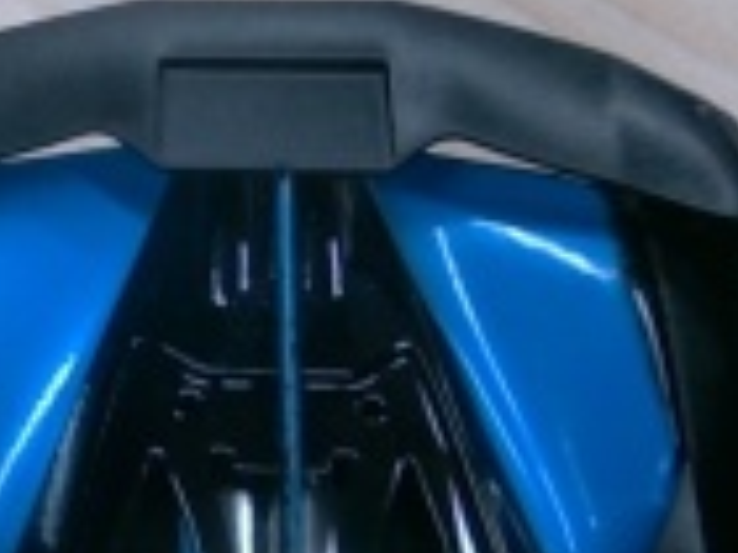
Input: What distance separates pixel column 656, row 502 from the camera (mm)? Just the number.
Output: 73
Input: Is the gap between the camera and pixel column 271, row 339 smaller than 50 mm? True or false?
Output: False
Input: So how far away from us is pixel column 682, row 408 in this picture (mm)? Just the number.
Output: 77
